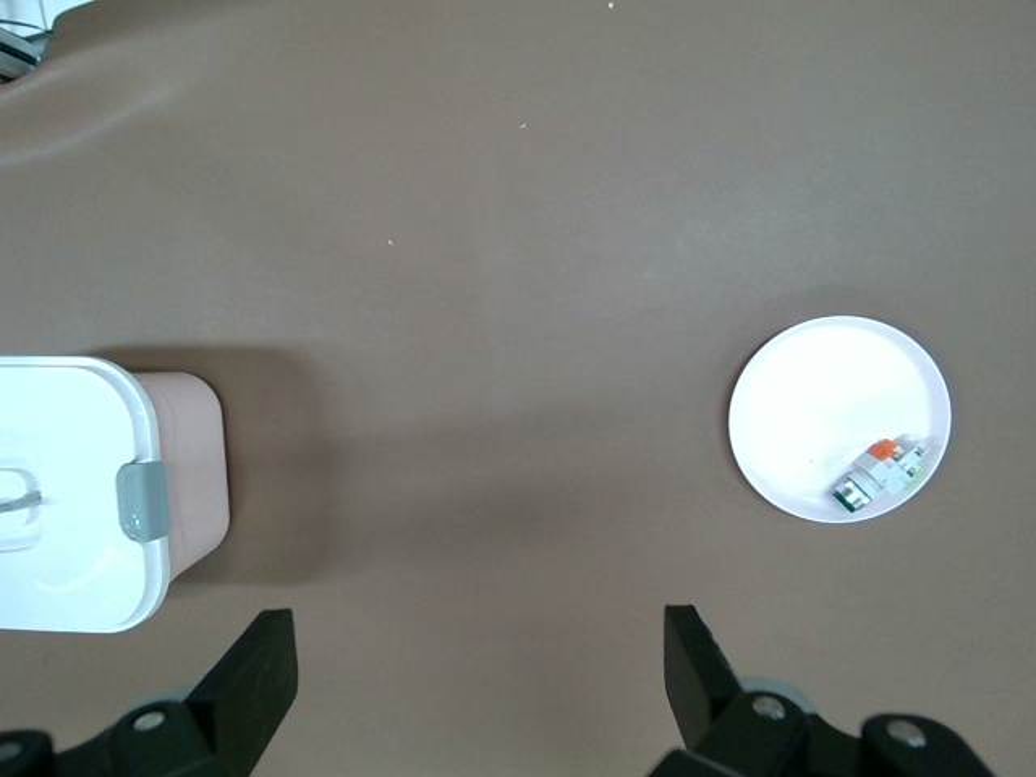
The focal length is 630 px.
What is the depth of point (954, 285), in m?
0.537
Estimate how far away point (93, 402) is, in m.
0.508
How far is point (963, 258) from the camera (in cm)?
53.3
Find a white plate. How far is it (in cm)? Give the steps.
Position in the image: (839, 384)
Edge pixels: (763, 496), (915, 343)
Span in pixels = sqrt((915 - 763)^2 + (496 - 343)^2) = 216 px
Actual span ≈ 18.5 cm
Depth = focal length * actual span / span in pixels = 630 * 18.5 / 216 = 54.0 cm
